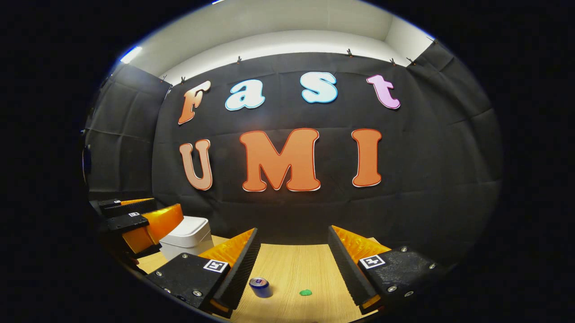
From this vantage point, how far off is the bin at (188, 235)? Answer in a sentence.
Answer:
The bin at (188, 235) sits about 28.8 cm away.
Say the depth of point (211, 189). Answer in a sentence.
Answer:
Its depth is about 67.8 cm.
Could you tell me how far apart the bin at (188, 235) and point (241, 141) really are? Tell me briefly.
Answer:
51.7 cm or so.
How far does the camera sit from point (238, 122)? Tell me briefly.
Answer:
About 66.4 cm.
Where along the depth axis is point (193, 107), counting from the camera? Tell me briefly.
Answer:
69.3 cm or so.
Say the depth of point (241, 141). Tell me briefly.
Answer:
65.6 cm, roughly.
